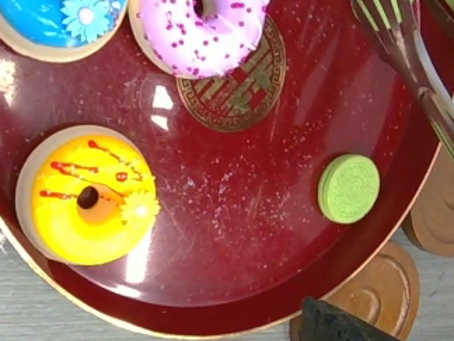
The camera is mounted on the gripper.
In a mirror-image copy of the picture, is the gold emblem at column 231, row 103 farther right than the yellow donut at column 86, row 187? no
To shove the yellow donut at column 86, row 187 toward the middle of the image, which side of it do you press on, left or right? left
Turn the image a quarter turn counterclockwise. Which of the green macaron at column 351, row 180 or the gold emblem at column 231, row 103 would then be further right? the green macaron
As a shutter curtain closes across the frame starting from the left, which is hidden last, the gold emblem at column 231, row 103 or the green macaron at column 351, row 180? the green macaron
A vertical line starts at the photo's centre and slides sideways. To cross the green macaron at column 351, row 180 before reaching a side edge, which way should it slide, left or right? right
